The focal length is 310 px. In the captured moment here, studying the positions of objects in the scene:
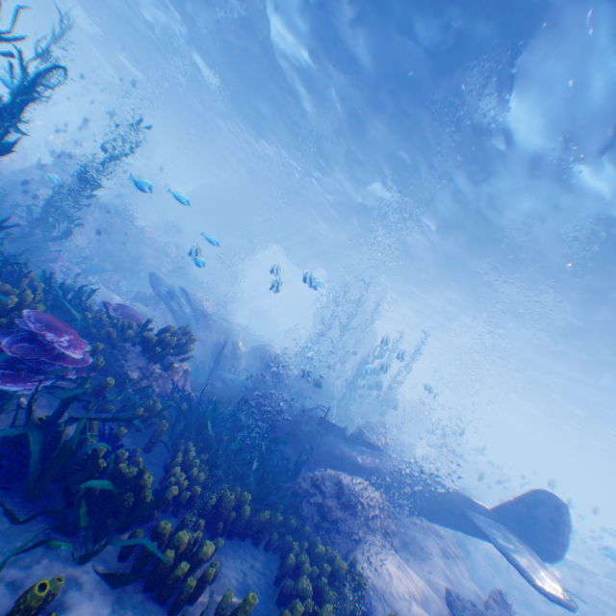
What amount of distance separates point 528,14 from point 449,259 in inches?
548

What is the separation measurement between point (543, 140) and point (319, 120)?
33.0 ft

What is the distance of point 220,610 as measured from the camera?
3527 mm

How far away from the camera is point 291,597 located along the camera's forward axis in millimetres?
4246

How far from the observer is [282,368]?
50.5 ft

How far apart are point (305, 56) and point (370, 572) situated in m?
16.6

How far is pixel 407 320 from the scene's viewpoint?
41719 millimetres

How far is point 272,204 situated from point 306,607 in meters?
32.7

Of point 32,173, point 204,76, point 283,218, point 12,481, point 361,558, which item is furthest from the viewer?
point 283,218

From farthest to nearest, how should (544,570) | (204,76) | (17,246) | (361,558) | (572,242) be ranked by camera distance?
(204,76)
(572,242)
(17,246)
(544,570)
(361,558)

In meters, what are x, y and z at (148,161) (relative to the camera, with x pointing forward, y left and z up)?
(54.09, 27.98, 25.78)

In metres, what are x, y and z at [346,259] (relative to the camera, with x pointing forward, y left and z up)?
(32.19, -4.07, 5.08)

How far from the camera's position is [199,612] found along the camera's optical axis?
3588 millimetres

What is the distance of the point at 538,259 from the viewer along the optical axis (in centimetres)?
1494

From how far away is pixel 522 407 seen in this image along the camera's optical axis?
46.7 metres

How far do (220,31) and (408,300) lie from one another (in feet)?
89.8

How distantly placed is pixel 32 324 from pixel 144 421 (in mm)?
2586

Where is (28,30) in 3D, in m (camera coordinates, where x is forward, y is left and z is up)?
(31.02, 28.16, 27.96)

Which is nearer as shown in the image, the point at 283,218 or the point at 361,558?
the point at 361,558

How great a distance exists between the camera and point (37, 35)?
30.7 metres

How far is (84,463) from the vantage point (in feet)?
13.1

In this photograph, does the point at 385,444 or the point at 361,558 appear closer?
the point at 361,558

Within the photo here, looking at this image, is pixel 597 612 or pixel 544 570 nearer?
pixel 544 570
